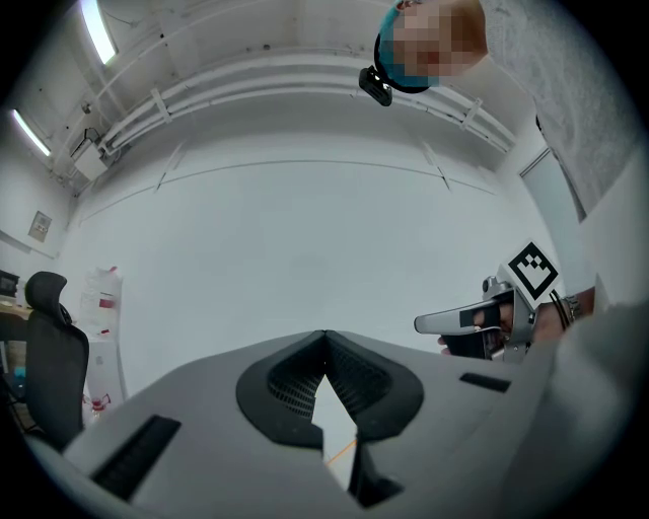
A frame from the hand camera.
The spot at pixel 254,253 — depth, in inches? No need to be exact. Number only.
29
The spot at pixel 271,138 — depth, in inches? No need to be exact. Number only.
43
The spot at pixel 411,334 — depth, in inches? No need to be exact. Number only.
25
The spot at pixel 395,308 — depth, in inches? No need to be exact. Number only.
27
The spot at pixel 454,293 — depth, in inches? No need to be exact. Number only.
28
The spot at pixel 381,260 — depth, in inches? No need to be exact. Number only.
30
